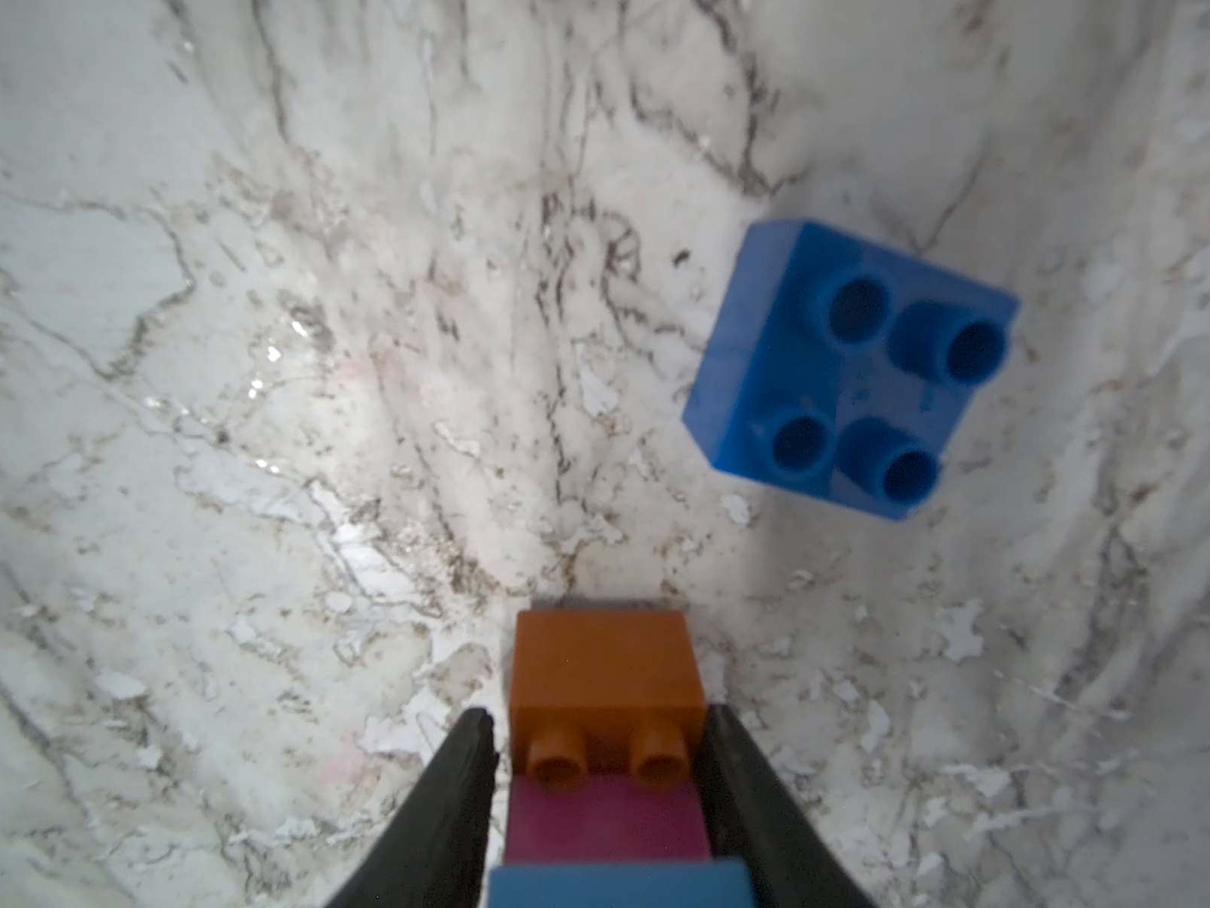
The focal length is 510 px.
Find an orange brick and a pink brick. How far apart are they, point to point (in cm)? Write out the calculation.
Orange brick: pixel (606, 694), depth ≈ 8.2 cm
Pink brick: pixel (612, 821), depth ≈ 7.8 cm
Gap in the image plane ≈ 1.7 cm
Depth gap = 8.2 - 7.8 = 0.4 cm
Distance = √(gap in the image plane² + depth gap²) = √(1.7² + 0.4²) = 1.7 cm
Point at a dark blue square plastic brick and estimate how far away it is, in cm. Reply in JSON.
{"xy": [859, 342], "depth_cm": 6.1}
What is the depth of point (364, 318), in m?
0.08
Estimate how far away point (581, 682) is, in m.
0.08
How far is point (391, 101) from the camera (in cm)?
7.0
